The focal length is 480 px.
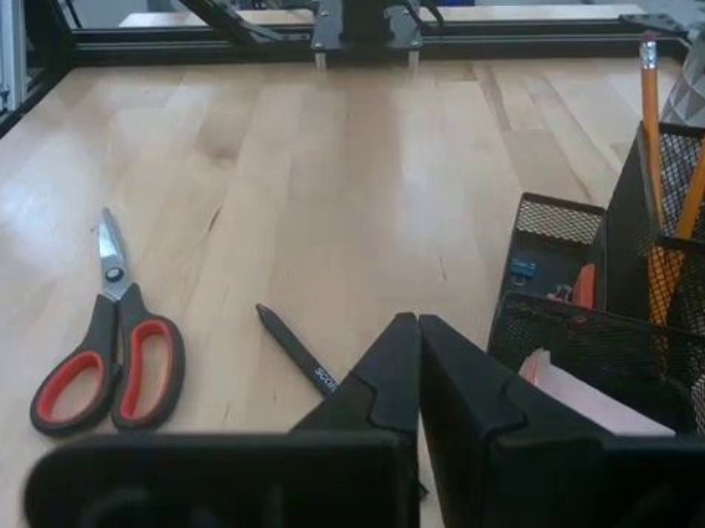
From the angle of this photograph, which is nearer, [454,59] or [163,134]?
[163,134]

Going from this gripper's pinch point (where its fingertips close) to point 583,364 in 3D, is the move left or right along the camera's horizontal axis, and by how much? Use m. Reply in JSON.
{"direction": "right", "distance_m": 0.102}

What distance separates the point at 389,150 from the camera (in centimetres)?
41.9

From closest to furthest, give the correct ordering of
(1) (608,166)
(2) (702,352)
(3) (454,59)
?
(2) (702,352)
(1) (608,166)
(3) (454,59)

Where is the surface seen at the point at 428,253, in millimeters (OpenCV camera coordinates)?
(52, -8, 326)

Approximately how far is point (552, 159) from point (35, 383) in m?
0.400

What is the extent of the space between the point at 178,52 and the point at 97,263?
336 mm

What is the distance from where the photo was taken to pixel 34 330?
29.1 cm

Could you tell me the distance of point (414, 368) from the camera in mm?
75

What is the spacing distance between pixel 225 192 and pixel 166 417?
0.636 feet

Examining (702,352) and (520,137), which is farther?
(520,137)

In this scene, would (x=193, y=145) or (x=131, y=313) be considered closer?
(x=131, y=313)

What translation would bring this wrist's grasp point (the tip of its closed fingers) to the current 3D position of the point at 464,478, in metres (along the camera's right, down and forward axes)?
(0.001, 0.015, -0.036)

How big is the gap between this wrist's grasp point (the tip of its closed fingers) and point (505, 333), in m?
0.150

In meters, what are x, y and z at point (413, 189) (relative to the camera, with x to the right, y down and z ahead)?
(0.049, -0.059, 0.377)

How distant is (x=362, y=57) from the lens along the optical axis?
53.9 cm

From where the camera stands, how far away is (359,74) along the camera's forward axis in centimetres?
53.2

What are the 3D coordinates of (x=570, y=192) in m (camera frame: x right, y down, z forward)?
(0.172, -0.056, 0.367)

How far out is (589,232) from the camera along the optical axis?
306 mm

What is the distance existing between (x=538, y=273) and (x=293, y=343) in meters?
0.162

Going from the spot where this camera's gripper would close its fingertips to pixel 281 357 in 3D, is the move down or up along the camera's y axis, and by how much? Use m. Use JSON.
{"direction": "down", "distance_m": 0.034}

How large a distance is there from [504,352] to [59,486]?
9.43 inches

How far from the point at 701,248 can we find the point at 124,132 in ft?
1.520

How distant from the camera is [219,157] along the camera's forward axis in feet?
1.380

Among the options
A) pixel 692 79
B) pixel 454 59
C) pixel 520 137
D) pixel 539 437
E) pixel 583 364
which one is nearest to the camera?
pixel 539 437

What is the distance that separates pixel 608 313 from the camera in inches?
8.59

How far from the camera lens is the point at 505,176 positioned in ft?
1.266
